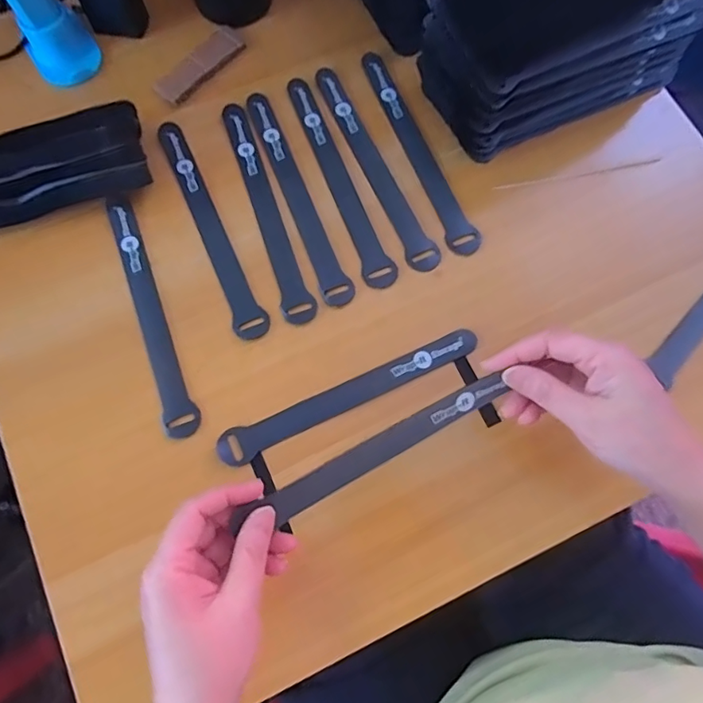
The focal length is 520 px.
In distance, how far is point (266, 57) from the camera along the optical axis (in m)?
0.463

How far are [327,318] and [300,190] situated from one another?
0.373 ft

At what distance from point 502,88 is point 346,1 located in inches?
8.95

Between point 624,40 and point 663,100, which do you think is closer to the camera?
point 624,40

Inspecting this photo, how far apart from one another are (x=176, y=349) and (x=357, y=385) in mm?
137

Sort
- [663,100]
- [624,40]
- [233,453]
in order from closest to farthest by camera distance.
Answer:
1. [233,453]
2. [624,40]
3. [663,100]

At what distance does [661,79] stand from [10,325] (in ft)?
1.930

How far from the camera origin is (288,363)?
0.379 metres

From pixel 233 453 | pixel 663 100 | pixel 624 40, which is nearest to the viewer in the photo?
pixel 233 453

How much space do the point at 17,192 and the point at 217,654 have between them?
1.187 feet

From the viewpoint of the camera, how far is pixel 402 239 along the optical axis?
1.328ft

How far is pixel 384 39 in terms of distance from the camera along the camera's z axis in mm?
465

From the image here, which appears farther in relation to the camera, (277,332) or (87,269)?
(87,269)

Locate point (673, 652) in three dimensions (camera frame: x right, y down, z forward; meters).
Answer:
(0.211, 0.198, 0.338)

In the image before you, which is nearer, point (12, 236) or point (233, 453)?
point (233, 453)

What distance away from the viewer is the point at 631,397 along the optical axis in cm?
28.7

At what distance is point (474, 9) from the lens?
462 millimetres

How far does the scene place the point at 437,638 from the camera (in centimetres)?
41.0

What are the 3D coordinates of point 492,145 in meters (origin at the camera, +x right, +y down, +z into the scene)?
(0.111, -0.163, 0.407)

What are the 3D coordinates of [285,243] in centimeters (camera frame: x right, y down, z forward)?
(-5.2, -8.5, 40.5)

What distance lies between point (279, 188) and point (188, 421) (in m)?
0.199

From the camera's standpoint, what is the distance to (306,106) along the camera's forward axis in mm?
447

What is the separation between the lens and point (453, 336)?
0.381 m
